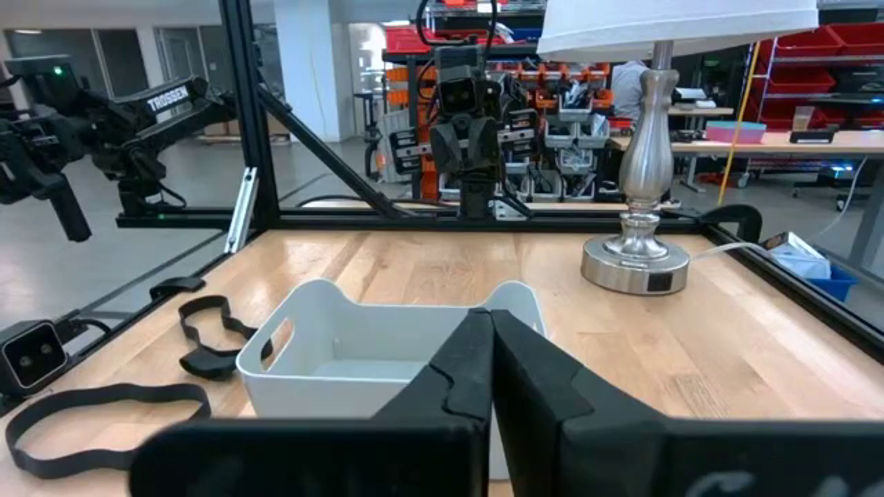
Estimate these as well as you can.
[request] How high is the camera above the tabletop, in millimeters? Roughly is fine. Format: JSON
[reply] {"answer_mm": 249}
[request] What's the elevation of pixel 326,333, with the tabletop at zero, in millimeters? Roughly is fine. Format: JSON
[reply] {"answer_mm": 36}
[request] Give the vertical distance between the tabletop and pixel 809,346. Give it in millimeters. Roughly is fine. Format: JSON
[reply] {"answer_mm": 0}
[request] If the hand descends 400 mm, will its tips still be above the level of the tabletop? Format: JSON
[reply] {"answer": false}
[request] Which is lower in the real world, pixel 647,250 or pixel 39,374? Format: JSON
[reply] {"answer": "pixel 39,374"}
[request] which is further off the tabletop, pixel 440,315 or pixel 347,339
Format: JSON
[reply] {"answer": "pixel 440,315"}
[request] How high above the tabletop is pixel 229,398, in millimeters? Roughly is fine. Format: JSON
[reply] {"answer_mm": 0}
